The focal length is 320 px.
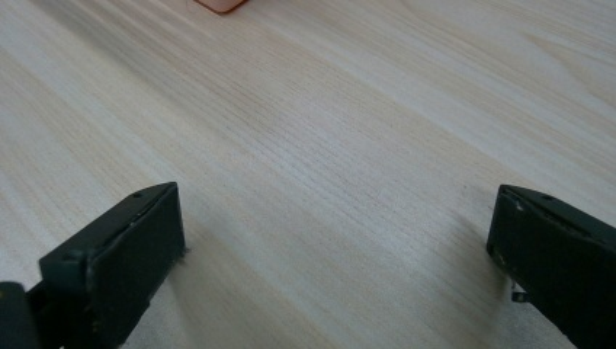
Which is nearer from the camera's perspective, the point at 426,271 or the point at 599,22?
the point at 426,271

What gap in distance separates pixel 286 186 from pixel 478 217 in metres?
0.079

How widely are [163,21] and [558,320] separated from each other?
219 millimetres

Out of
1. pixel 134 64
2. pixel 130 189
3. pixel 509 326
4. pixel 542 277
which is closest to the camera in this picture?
pixel 542 277

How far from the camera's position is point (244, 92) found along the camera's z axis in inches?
6.23

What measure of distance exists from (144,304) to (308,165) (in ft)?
0.273

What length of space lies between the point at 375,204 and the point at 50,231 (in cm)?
13.4

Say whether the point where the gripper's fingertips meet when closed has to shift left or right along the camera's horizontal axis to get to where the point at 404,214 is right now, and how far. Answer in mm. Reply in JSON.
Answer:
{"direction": "right", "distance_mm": 31}

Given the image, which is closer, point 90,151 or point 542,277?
point 542,277

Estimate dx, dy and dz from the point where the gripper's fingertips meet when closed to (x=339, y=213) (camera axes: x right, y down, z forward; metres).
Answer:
(0.004, 0.009, 0.017)

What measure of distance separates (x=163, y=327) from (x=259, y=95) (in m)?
0.108

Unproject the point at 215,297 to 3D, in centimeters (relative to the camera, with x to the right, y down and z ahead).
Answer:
(-3.4, 4.5, 11.6)

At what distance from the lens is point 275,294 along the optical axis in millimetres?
116

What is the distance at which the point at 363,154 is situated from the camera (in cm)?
14.1

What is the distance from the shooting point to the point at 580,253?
6.5 cm

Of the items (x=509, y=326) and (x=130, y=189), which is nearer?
(x=509, y=326)

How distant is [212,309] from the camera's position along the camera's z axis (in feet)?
0.374

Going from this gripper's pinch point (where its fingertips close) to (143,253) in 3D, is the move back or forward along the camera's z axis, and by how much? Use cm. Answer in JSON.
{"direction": "back", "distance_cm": 3.9}

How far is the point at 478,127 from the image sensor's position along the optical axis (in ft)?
0.480

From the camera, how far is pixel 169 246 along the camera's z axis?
0.281 ft

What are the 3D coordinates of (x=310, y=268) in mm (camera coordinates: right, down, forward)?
(1, 36, 120)

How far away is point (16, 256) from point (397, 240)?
15.1cm

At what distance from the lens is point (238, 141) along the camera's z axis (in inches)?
5.73

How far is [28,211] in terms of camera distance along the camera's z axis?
132 millimetres

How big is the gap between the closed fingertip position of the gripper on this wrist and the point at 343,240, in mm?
23

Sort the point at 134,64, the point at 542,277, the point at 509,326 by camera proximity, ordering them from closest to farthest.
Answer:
the point at 542,277 < the point at 509,326 < the point at 134,64

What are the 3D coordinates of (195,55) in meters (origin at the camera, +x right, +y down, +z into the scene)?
(-0.061, -0.064, 0.171)
